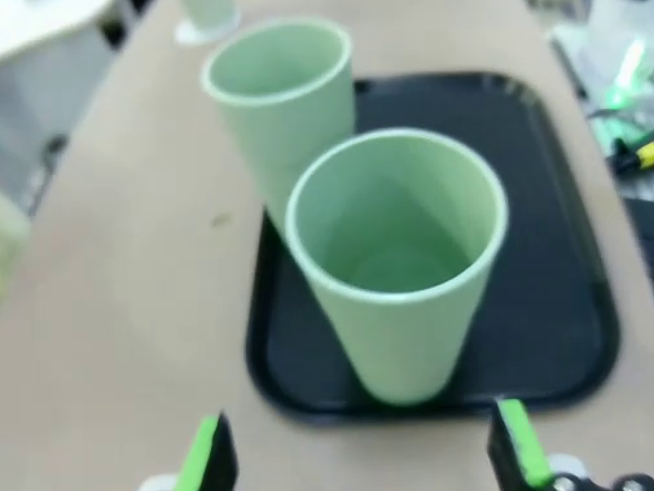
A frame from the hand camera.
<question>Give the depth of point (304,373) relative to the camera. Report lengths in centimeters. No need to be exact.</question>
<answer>Estimated at 32 centimeters.</answer>
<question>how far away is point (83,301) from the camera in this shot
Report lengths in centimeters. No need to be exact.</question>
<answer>I'd estimate 39 centimeters.</answer>
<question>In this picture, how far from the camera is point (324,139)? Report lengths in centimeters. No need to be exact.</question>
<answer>I'd estimate 27 centimeters.</answer>
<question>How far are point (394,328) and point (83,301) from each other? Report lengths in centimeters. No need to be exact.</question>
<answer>Straight line: 32 centimeters.</answer>
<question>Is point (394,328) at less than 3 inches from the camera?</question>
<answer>Nope.</answer>
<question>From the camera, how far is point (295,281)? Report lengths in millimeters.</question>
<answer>It's roughly 362 millimeters from the lens.</answer>
